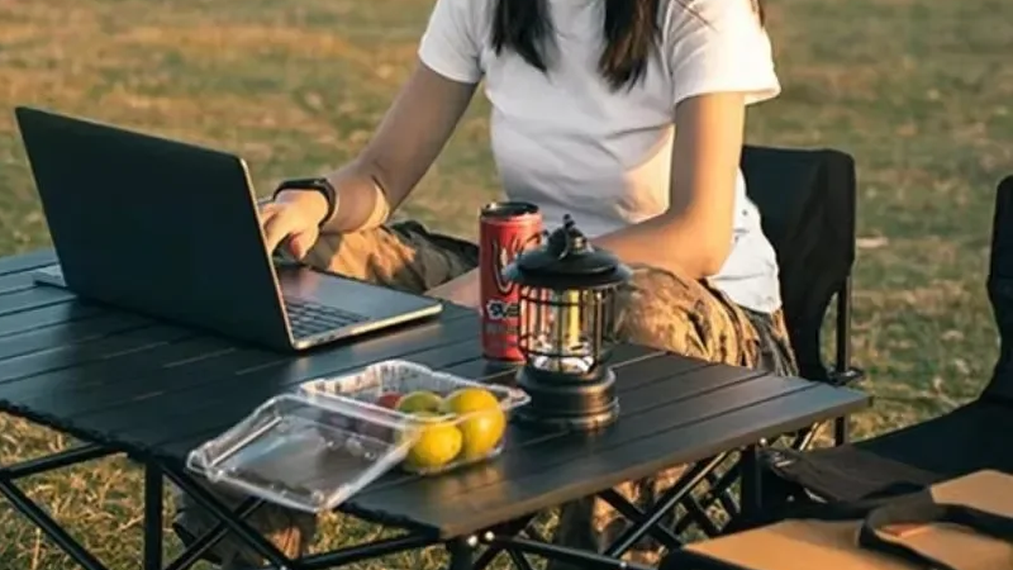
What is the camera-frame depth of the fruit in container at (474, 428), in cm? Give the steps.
Opposite edges: (470, 386), (489, 455)
Actual size across the line of sight ≈ 8.1 cm
Apparent size = √((489 - 470)² + (455 - 386)²) = 72 px
Focal length ≈ 4880 px
Distance = focal length · actual size / apparent size = 4880 · 8.1 / 72 = 549.0 cm
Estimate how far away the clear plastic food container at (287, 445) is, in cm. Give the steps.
Opposite edges: (188, 467), (416, 425)
Actual size across the line of sight ≈ 26.2 cm
Apparent size = √((416 - 188)² + (467 - 425)²) = 232 px
Distance = focal length · actual size / apparent size = 4880 · 26.2 / 232 = 551.1 cm
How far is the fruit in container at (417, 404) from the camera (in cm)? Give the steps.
Opposite edges: (398, 403), (442, 402)
Actual size across the line of sight ≈ 5.1 cm
Apparent size = √((442 - 398)² + (403 - 402)²) = 44 px
Distance = focal length · actual size / apparent size = 4880 · 5.1 / 44 = 565.6 cm
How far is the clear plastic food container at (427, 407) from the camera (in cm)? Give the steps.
Opposite edges: (300, 386), (504, 437)
Actual size across the line of sight ≈ 23.8 cm
Apparent size = √((504 - 300)² + (437 - 386)²) = 210 px
Distance = focal length · actual size / apparent size = 4880 · 23.8 / 210 = 553.1 cm
